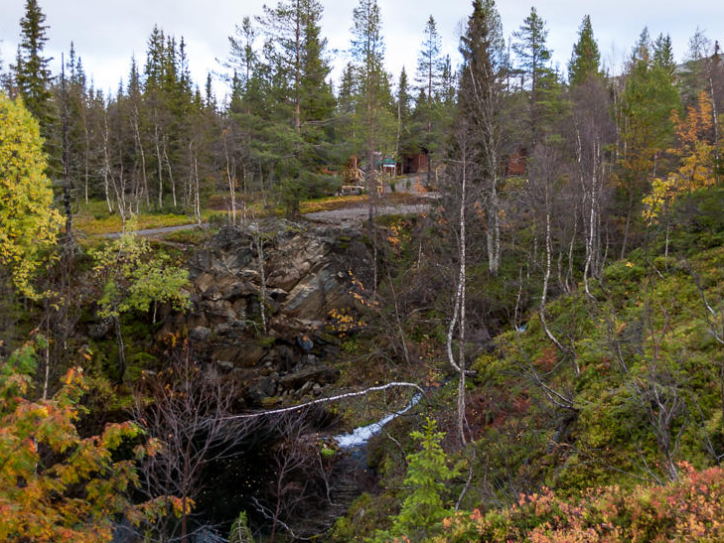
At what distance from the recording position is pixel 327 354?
24.6 m

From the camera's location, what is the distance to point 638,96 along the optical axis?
22782mm

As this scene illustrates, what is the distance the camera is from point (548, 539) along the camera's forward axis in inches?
220

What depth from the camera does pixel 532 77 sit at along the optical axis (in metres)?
34.9

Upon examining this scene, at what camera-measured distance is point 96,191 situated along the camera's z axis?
4593 centimetres

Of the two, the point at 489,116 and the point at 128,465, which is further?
the point at 489,116

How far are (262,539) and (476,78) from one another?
15216 mm

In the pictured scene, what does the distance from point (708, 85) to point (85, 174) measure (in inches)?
1910

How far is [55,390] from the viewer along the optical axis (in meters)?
19.9

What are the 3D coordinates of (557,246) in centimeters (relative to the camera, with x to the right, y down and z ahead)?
(981, -124, 2463)

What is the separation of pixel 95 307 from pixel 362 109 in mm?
18730

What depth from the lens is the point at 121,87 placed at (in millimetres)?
67303

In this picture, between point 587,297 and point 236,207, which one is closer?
point 587,297

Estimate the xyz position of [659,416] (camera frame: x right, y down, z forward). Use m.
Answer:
(4.39, 2.13, 7.16)

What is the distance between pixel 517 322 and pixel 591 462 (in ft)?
37.4

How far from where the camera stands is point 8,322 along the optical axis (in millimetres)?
19997

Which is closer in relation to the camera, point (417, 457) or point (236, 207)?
point (417, 457)

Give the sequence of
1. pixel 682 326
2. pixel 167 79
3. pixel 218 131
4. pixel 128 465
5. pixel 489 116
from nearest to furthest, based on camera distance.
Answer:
1. pixel 128 465
2. pixel 682 326
3. pixel 489 116
4. pixel 218 131
5. pixel 167 79

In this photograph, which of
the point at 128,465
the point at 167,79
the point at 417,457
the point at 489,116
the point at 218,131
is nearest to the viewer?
the point at 128,465

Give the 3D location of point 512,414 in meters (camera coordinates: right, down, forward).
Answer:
(4.02, 3.79, 13.14)

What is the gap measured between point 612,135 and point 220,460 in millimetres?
25561

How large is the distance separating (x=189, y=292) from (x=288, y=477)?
11.4 m

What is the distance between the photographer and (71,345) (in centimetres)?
2204
